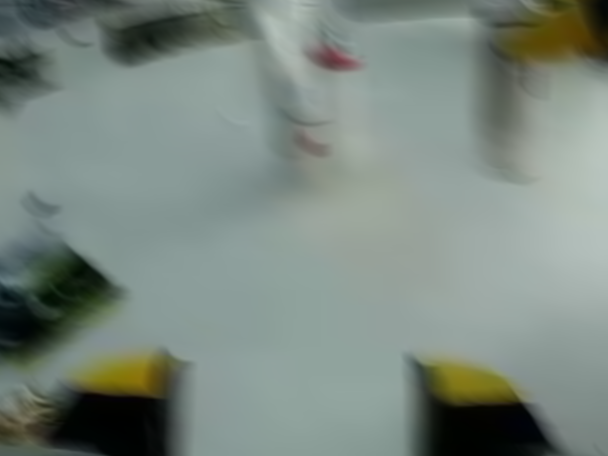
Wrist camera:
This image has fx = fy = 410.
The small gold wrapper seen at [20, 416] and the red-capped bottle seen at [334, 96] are 411 mm apart.
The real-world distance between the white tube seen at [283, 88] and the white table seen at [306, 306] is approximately 208 mm.
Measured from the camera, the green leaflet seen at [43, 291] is 322 mm away.
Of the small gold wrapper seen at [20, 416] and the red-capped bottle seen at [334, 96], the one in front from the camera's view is the small gold wrapper.
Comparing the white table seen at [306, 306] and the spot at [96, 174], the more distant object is the spot at [96, 174].
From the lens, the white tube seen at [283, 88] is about 381 mm away.
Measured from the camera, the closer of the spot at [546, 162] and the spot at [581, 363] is the spot at [581, 363].
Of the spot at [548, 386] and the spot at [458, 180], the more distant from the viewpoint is the spot at [458, 180].
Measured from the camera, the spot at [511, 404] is 83 mm away.
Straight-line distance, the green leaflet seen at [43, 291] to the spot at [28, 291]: 19 mm.
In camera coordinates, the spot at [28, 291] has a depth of 322 mm.
